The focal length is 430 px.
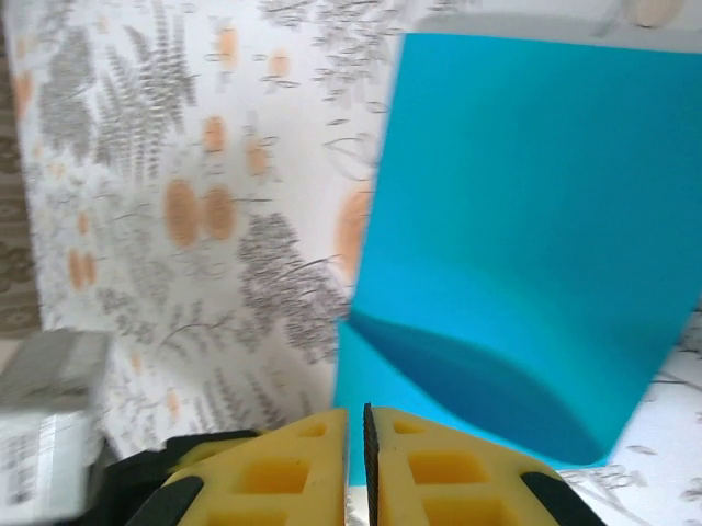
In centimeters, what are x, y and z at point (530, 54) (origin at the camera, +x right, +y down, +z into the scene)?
(4.7, -5.6, 11.3)

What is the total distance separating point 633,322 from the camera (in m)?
0.105

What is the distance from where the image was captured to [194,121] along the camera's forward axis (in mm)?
229

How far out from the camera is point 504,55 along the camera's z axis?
117mm

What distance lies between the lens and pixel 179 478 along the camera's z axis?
62 mm

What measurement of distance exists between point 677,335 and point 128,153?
31.1 centimetres

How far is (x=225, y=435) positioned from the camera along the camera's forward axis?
0.587ft

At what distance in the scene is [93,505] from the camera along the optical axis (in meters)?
0.138

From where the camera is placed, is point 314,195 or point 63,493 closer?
point 63,493

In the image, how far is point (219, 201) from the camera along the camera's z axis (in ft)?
0.727

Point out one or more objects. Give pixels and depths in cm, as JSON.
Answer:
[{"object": "sheet", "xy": [527, 219], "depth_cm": 11.9}]

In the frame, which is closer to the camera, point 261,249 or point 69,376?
point 69,376

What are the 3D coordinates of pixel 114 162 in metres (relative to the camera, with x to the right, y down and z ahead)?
(-0.173, -0.072, 0.306)

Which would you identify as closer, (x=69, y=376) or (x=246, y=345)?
(x=69, y=376)

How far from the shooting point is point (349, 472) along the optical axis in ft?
0.574

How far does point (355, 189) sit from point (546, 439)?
10.3cm

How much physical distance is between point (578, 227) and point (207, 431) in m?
0.239

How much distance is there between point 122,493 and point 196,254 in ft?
0.420
